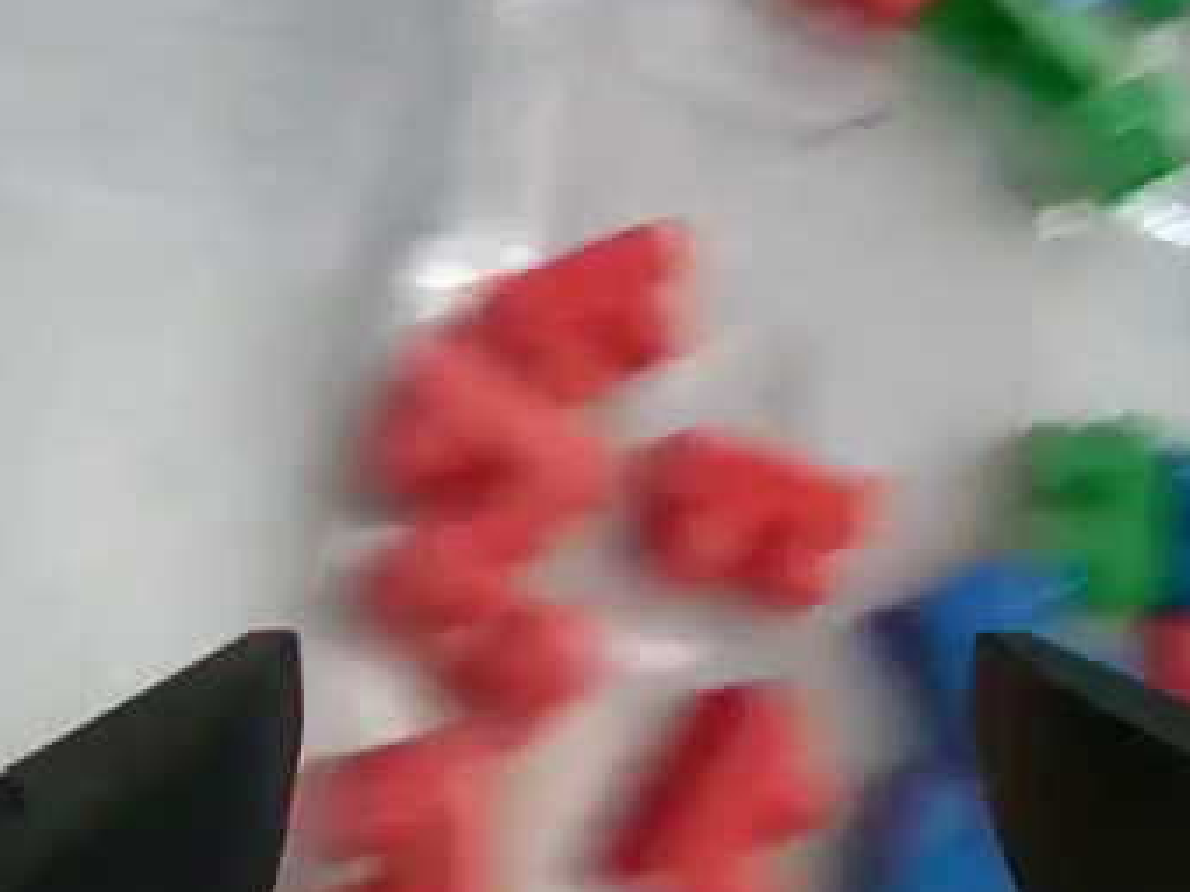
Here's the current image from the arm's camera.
In which direction, rightward or leftward from the camera, would a sideways sweep of the red block at pixel 733,792 bring it into contact with the green block at pixel 1100,477? -> Rightward.
Which way, right or left in the camera view, would the green block at pixel 1100,477 need to slide to close the horizontal gap with the red block at pixel 733,792? -> Left.
